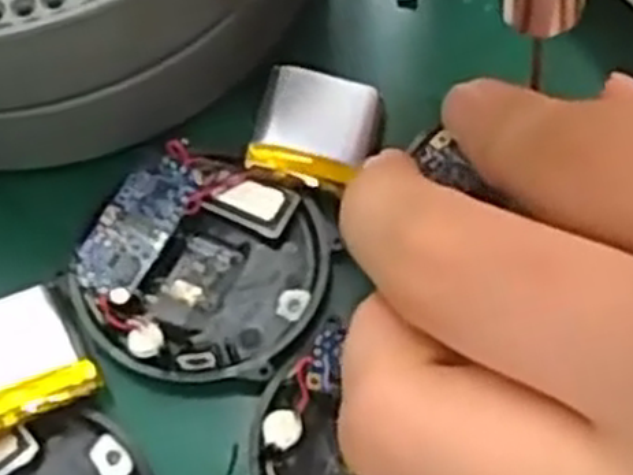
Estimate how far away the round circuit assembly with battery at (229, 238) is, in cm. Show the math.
Edge pixels: (283, 65), (170, 382)
Real size ≈ 5.8 cm
Size in the image = √((283 − 170)² + (382 − 65)²) = 337 px
Focal length ≈ 1040 px
Depth = focal length × real size / size in the image = 1040 × 5.8 / 337 = 17.9 cm
